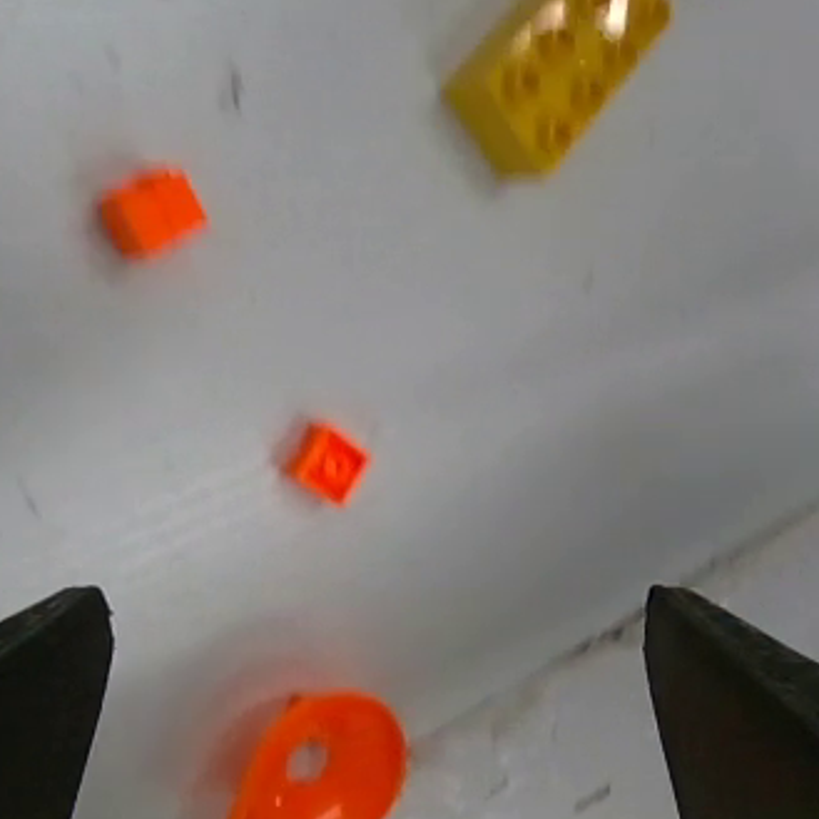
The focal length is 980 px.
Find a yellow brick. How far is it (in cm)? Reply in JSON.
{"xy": [558, 58], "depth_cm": 24.4}
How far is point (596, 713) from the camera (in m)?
0.33
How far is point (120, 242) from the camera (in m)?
0.21
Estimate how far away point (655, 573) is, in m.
0.34
